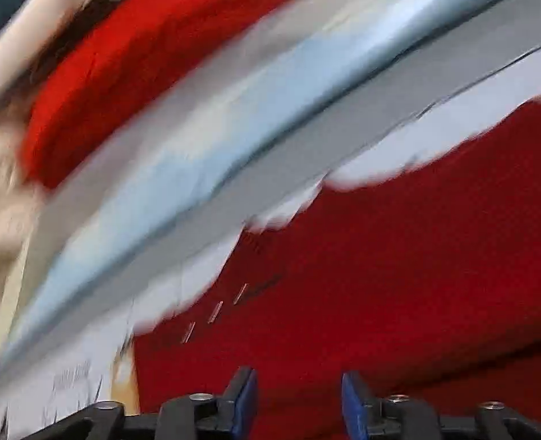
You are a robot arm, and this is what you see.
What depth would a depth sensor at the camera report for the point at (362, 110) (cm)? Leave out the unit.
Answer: 49.1
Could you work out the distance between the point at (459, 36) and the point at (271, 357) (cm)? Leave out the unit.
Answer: 43.1
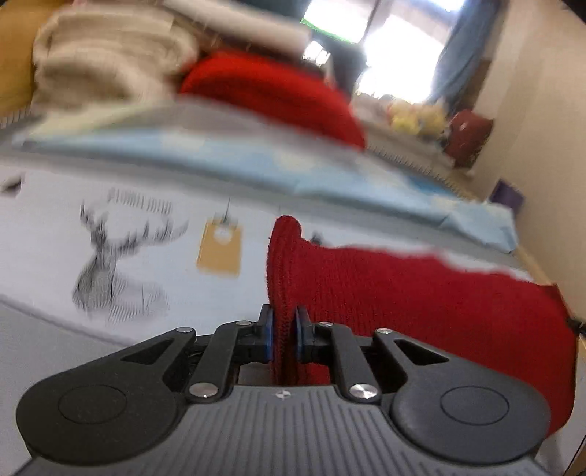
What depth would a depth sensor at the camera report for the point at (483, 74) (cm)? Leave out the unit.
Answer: 133.4
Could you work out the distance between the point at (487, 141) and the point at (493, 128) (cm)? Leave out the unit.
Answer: 10.0
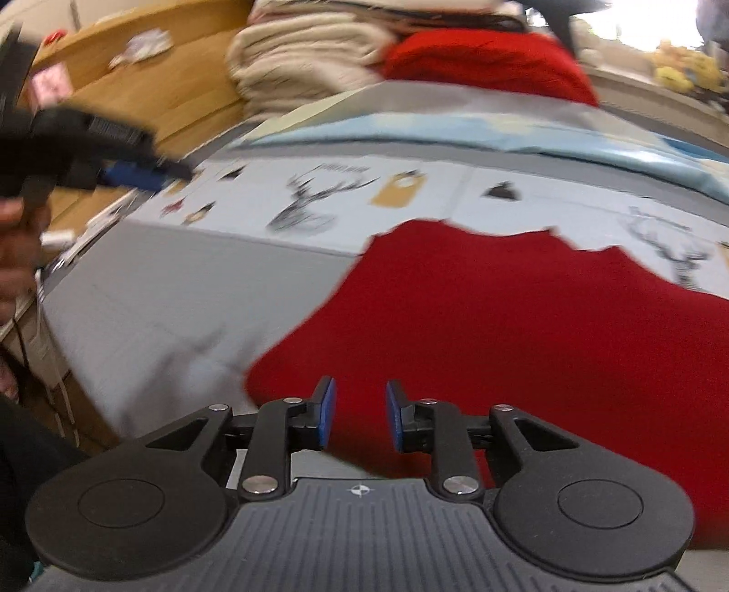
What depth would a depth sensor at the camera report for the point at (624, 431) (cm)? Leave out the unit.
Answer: 20.8
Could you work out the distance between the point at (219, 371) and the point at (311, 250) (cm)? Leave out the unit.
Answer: 20.9
